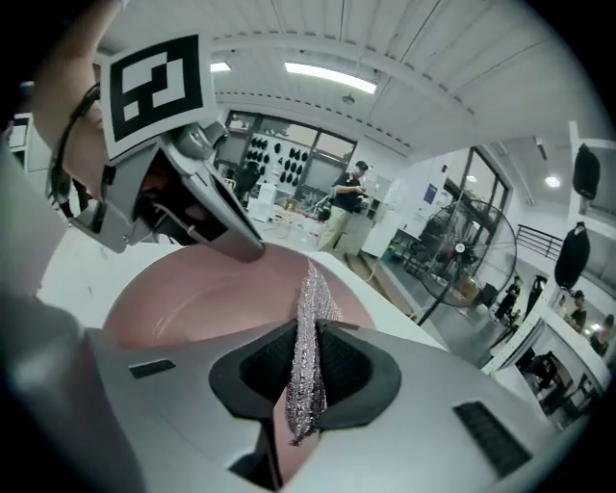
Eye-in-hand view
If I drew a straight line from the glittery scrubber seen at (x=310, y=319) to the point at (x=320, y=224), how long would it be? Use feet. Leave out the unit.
9.8
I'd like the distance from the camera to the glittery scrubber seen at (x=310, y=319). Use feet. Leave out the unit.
0.3
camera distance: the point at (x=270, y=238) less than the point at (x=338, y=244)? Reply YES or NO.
YES.
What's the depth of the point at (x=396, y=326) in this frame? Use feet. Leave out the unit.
0.9
